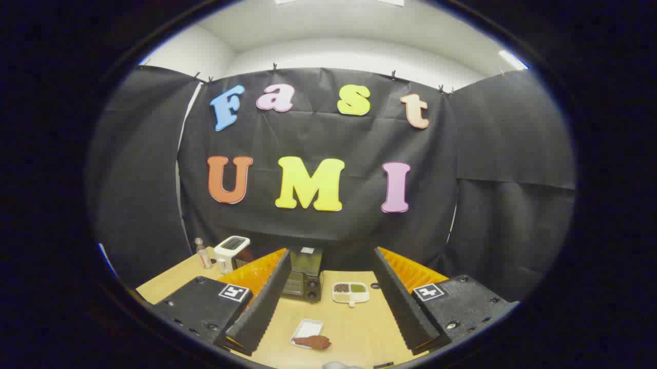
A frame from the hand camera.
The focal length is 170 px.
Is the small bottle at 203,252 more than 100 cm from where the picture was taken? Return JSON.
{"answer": false}
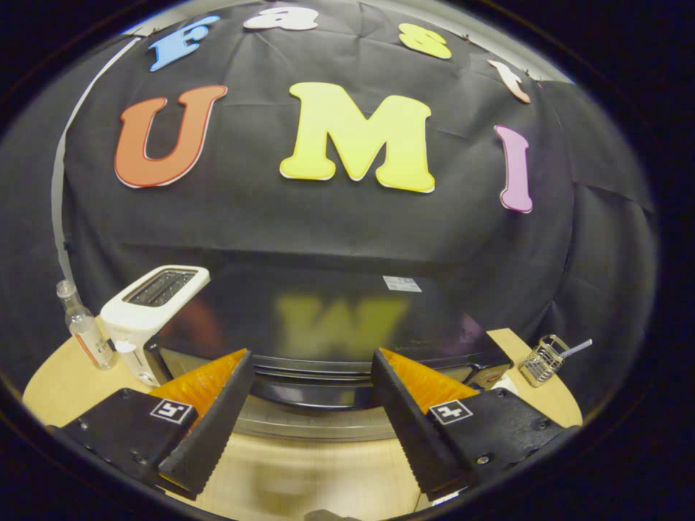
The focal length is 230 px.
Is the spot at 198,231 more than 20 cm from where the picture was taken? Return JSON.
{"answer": true}
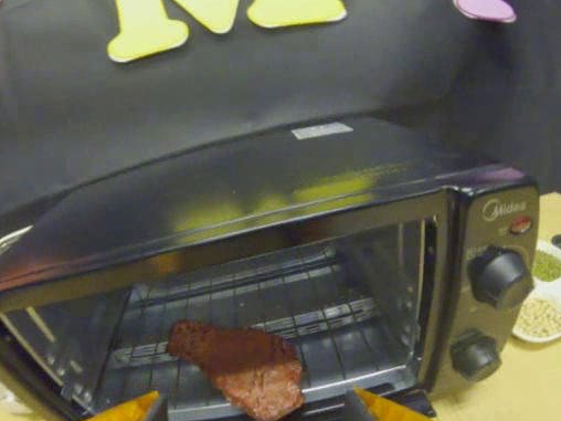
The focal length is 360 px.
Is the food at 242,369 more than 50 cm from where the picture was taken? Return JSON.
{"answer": false}
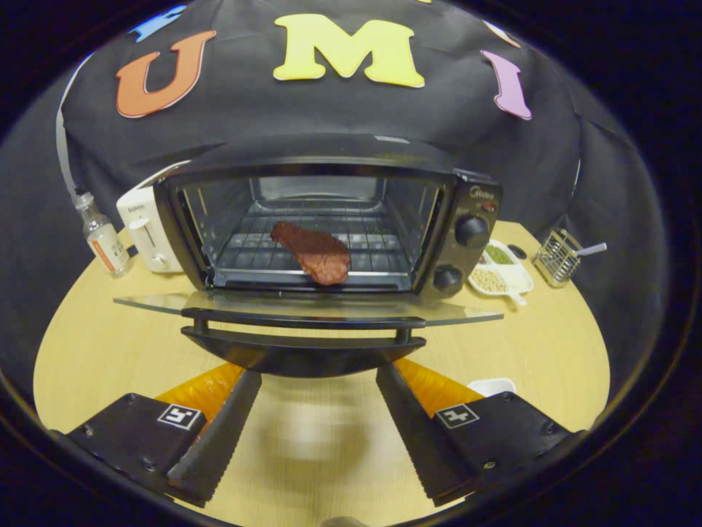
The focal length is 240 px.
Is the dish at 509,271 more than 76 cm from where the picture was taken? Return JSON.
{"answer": false}
